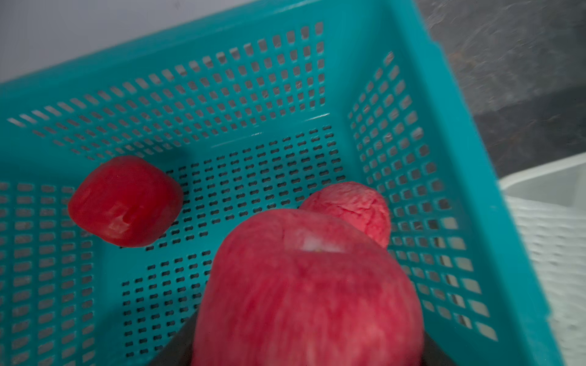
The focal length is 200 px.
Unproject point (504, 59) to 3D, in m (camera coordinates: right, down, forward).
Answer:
(0.224, -0.121, 0.219)

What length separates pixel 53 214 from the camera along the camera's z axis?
7.64 inches

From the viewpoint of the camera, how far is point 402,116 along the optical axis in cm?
13.7

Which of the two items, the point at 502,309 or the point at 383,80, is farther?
the point at 383,80

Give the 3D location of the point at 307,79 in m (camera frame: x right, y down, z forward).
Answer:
(0.011, -0.085, 0.186)

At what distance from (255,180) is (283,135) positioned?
5.4cm

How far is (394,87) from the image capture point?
0.138m

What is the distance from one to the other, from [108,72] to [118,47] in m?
0.018

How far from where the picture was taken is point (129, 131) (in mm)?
193

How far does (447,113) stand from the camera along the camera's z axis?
0.110m

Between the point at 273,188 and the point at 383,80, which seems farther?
the point at 273,188

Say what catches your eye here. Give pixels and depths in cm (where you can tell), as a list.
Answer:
- smooth pink-streaked apple (307, 295)
- deep-red apple (125, 201): 16.2 cm
- wrinkly pink apple (352, 209): 13.6 cm

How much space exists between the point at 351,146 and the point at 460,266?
0.423 ft

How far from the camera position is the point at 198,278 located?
0.208 m

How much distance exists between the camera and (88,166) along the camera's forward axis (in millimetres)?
217

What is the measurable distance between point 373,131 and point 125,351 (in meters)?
0.307

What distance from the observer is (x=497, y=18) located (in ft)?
0.749

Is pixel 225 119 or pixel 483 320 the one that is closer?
pixel 483 320
